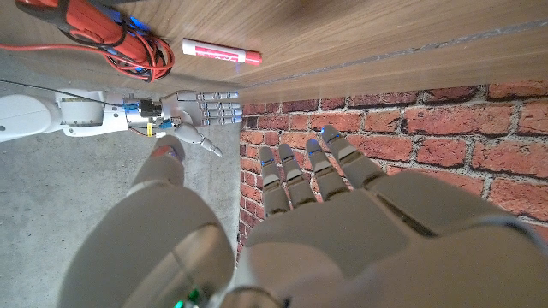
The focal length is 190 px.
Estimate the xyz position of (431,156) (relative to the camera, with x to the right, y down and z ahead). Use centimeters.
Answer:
(37.8, -0.6, 44.7)

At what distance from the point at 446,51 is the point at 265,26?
24.8 centimetres

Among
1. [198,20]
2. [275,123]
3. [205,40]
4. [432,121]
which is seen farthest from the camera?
[275,123]

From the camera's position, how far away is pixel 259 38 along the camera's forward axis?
26.4cm

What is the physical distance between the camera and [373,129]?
54.3cm

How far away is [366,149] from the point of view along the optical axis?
0.559 meters

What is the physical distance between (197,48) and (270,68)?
153mm

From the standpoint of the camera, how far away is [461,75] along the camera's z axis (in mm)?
344

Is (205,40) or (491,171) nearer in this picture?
(205,40)

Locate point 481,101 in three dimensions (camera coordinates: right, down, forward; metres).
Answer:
(0.430, -0.107, 0.387)

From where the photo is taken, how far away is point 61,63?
1.502ft

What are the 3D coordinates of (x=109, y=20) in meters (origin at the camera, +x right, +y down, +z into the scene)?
(-0.170, -0.135, 0.202)

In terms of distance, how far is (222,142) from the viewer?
100.7 centimetres

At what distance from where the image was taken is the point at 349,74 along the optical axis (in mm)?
383

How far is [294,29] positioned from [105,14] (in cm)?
21.5

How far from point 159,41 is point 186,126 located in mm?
225

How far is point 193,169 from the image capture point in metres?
0.931

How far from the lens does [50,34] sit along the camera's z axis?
292 millimetres

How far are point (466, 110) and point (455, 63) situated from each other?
169 mm

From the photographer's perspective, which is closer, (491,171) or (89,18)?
(89,18)

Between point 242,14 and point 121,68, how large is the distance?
0.174 meters

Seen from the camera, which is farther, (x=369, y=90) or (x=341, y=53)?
(x=369, y=90)

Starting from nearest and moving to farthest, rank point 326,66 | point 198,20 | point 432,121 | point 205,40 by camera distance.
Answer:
point 198,20
point 205,40
point 326,66
point 432,121
